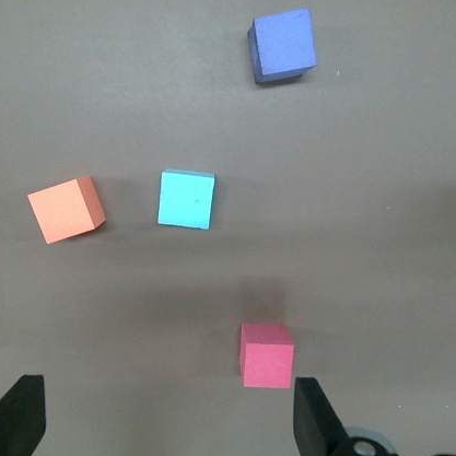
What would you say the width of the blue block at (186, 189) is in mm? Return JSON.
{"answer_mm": 58}

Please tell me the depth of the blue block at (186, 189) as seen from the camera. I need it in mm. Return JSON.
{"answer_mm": 476}

